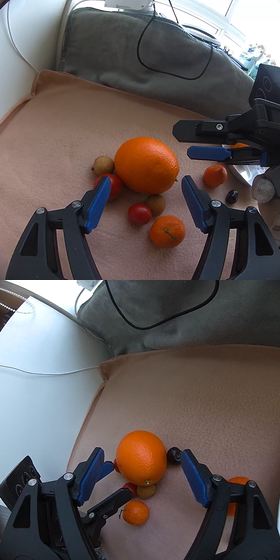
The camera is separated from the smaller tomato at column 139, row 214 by 12 centimeters.
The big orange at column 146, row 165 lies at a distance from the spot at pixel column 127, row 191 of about 5 centimeters.
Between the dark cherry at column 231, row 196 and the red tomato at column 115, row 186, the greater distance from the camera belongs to the dark cherry.
